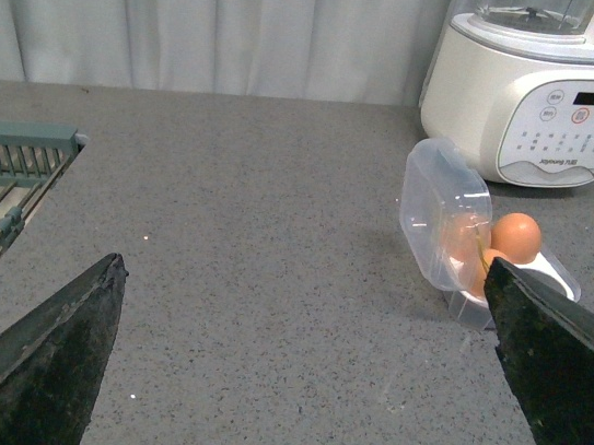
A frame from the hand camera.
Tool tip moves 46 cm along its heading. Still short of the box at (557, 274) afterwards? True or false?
False.
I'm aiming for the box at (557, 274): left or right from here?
right
